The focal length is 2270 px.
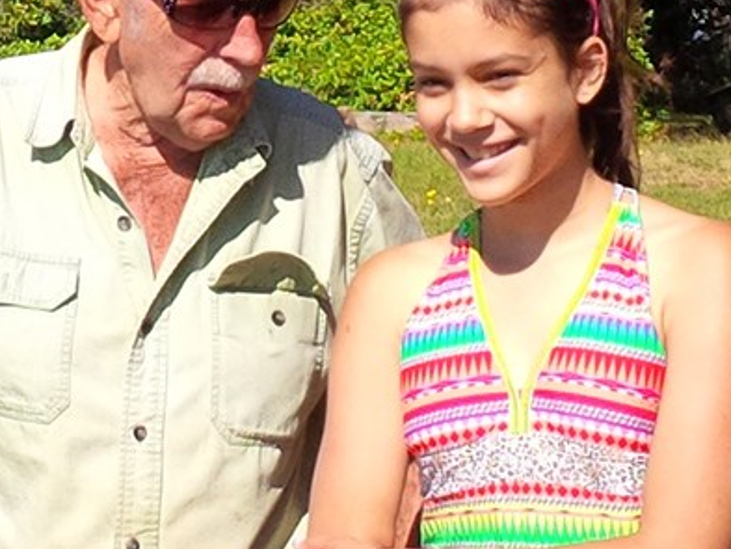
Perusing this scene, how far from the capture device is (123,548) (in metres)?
2.96

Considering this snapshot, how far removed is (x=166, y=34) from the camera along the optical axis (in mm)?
2958

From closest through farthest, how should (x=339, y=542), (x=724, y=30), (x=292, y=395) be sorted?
(x=339, y=542), (x=292, y=395), (x=724, y=30)

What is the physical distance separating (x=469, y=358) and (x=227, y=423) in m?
0.53

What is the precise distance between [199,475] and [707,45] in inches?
892

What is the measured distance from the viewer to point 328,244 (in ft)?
10.3

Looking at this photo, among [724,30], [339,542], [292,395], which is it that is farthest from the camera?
[724,30]

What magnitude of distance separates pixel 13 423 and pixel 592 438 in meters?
0.86

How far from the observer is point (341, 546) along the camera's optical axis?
8.50 feet

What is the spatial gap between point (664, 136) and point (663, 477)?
19.2 metres

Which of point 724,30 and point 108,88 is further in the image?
point 724,30

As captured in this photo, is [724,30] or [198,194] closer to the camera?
[198,194]

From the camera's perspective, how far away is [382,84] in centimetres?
1865

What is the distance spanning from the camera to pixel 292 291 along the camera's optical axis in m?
3.10

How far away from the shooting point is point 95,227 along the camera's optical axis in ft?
10.0

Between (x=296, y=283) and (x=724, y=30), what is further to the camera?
(x=724, y=30)

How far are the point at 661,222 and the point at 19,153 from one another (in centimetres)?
94

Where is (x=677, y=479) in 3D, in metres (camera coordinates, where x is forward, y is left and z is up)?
(2.46, -0.34, -0.22)

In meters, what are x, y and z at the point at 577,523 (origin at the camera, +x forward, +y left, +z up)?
(2.53, -0.24, -0.28)

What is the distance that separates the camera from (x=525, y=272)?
2650 millimetres

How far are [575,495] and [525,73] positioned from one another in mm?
481

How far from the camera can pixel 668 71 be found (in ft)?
82.5

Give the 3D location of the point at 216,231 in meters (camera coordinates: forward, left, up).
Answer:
(3.07, 0.20, 0.06)
